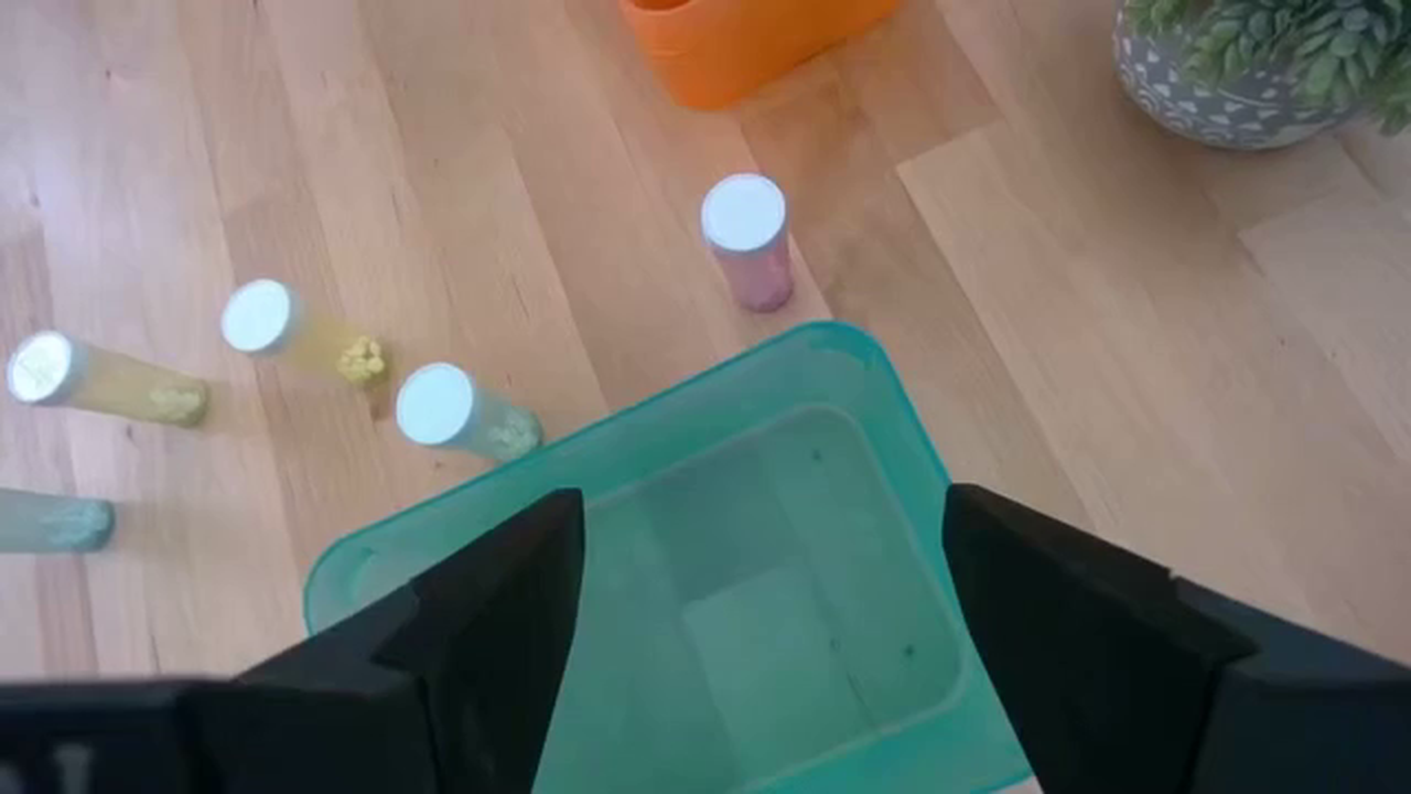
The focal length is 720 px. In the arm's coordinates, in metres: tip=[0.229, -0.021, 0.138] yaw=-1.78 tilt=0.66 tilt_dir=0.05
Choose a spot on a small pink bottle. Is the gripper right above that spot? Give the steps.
Small pink bottle: at (741, 210)
Spot straight below the gripper: (820, 565)
Offset right in the picture ≈ -0.016 m
Offset up in the picture ≈ 0.104 m
Picture right, in the arm's axes = (cos(yaw), sin(yaw)) = (cos(-1.78), sin(-1.78)) = (-0.208, -0.978)
Picture up, in the arm's axes = (-sin(yaw), cos(yaw)) = (0.978, -0.208)
Move = offset right × picture right + offset up × picture up = -0.016 × (-0.208, -0.978) + 0.104 × (0.978, -0.208) = (0.105, -0.006) m
Goal = tip + move = (0.229, -0.021) + (0.105, -0.006) = (0.334, -0.027) m
Distance to move = √(0.105² + (-0.006)²) = 0.105 m
Lined up (within 0.02 m)? 0.105 ≥ 0.02, so no
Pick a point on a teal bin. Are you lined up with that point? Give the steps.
Teal bin: at (777, 673)
Spot straight below the gripper: (820, 565)
Offset right in the picture ≈ -0.016 m
Offset up in the picture ≈ -0.037 m
Picture right, in the arm's axes = (cos(yaw), sin(yaw)) = (cos(-1.78), sin(-1.78)) = (-0.208, -0.978)
Picture up, in the arm's axes = (-sin(yaw), cos(yaw)) = (0.978, -0.208)
Move = offset right × picture right + offset up × picture up = -0.016 × (-0.208, -0.978) + (-0.037) × (0.978, -0.208) = (-0.033, 0.023) m
Goal = tip + move = (0.229, -0.021) + (-0.033, 0.023) = (0.196, 0.002) m
Distance to move = √((-0.033)² + 0.023²) = 0.040 m
Lined up (within 0.02 m)? 0.040 ≥ 0.02, so no
